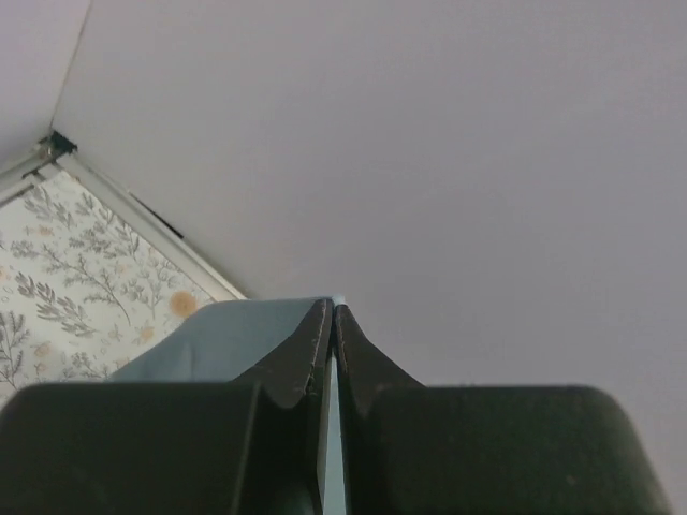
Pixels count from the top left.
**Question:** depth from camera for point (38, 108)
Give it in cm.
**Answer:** It's about 51.0 cm away.

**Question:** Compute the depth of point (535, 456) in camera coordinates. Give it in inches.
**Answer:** 1.2 in, roughly.

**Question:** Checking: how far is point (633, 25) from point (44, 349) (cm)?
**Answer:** I'd say 63.3 cm.

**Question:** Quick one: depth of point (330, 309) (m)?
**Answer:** 0.134 m, roughly.

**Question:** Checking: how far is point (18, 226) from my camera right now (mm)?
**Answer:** The depth is 496 mm.

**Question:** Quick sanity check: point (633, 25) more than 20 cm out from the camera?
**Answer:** Yes

